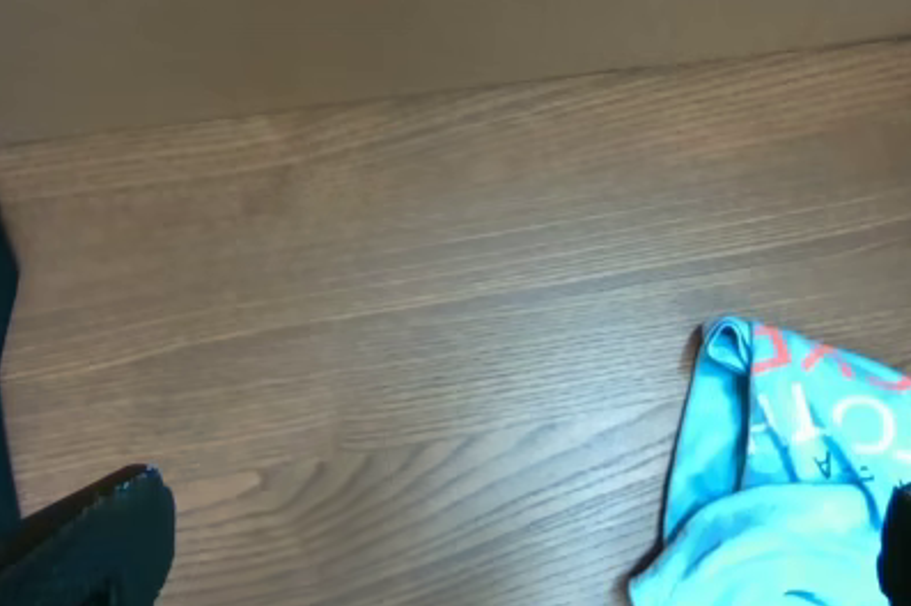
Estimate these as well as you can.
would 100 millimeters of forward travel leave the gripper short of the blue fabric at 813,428 Yep.
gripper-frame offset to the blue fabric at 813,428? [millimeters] 174 right, 233 down, 294 forward
